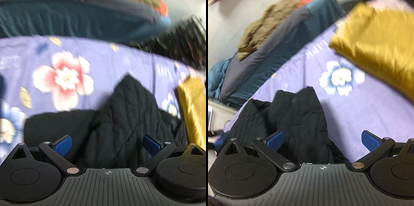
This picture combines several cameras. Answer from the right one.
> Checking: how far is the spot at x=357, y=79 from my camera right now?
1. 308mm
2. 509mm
1. 308mm
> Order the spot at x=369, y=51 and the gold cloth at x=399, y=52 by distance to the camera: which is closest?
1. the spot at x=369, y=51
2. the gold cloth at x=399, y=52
2. the gold cloth at x=399, y=52
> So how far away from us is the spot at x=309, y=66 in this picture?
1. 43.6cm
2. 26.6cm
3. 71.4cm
1. 43.6cm
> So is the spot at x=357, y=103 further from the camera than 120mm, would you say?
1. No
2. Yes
2. Yes
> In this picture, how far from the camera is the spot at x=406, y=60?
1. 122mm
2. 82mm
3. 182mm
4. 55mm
3. 182mm
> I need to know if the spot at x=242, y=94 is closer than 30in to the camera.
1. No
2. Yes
1. No
